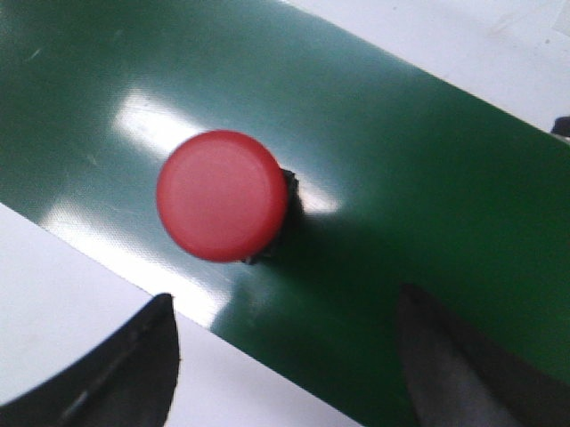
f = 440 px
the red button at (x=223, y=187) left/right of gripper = Left.
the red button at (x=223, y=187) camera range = 107mm.
